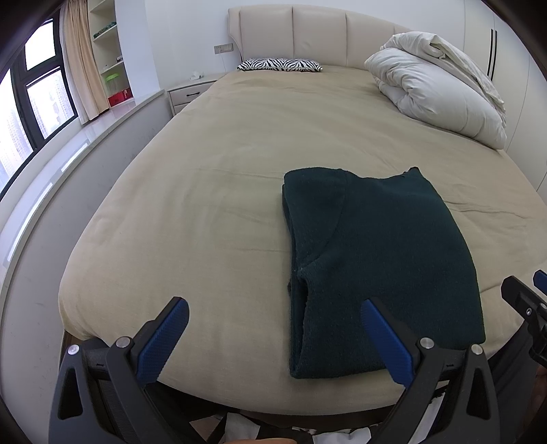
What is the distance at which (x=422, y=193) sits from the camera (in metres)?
0.249

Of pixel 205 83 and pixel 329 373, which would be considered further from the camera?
pixel 205 83

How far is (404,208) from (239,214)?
0.212 meters

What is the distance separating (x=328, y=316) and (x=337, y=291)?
0.025 meters

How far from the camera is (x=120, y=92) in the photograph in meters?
1.442

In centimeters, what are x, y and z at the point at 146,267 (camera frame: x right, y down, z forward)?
(-15.5, 3.9, 22.1)

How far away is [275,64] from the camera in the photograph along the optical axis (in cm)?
106.0

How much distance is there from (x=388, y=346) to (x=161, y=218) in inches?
11.76

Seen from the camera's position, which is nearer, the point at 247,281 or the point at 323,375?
the point at 323,375

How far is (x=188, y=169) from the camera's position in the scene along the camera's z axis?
1.117ft

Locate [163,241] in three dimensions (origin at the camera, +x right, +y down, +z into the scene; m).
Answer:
(-0.141, 0.007, 0.244)

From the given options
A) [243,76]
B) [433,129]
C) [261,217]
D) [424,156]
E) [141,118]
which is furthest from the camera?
[141,118]

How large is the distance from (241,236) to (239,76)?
119.8 cm

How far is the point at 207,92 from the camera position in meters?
0.731

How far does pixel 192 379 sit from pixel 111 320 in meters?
0.124

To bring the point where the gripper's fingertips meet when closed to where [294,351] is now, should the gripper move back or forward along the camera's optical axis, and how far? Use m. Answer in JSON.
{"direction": "forward", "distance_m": 0.025}

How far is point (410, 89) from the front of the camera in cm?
47.8

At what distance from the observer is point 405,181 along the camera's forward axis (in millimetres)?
291

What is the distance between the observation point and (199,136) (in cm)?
42.9

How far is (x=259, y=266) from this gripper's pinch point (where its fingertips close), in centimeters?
8.9

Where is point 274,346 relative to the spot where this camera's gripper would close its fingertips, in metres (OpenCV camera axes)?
(0.001, 0.062, 0.038)

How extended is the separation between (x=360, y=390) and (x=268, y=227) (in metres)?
0.204

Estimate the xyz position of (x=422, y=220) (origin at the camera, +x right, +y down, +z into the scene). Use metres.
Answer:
(0.182, -0.019, 0.210)

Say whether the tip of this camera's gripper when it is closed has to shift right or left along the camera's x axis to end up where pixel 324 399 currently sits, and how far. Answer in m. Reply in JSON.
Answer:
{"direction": "right", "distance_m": 0.043}

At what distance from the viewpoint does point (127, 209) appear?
11.52 inches

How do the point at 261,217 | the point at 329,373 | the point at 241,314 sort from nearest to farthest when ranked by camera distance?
the point at 329,373 → the point at 241,314 → the point at 261,217

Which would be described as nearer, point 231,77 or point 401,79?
point 401,79
